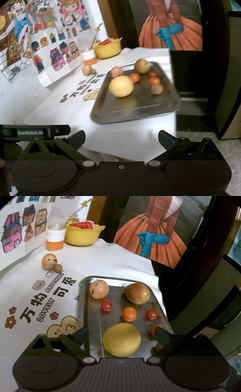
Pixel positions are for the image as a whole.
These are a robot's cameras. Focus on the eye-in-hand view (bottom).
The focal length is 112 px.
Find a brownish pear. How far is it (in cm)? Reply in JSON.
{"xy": [137, 293], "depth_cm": 26.0}
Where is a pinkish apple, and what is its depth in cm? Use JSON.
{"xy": [98, 289], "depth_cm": 24.8}
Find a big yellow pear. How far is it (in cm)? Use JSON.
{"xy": [121, 339], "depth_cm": 15.8}
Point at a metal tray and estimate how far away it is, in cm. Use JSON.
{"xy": [84, 304], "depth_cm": 22.8}
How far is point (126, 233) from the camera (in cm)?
75.3
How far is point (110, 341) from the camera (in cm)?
15.9
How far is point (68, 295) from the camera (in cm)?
24.4
